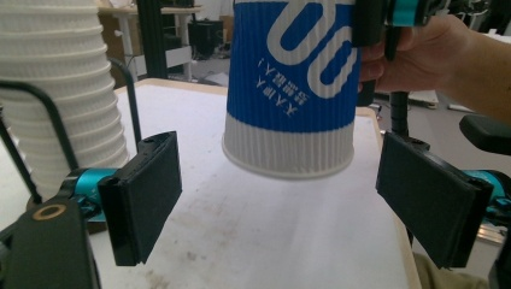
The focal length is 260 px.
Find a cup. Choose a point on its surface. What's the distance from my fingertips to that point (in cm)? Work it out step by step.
Where the fingertips would meet: at (279, 158), depth ≈ 11.2 cm
Cup: at (289, 90), depth ≈ 11.1 cm
Forward = object depth − fingertip depth = 11.1 − 11.2 = -0.1 cm
Right of the fingertips ≈ 0.4 cm
Down from the fingertips ≈ -2.9 cm
Distance = √(forward² + right² + down²) = √((-0.1)² + 0.4² + (-2.9)²) = 2.9 cm
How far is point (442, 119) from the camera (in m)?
2.13
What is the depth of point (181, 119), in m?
0.44
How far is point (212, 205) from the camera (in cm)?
25.9
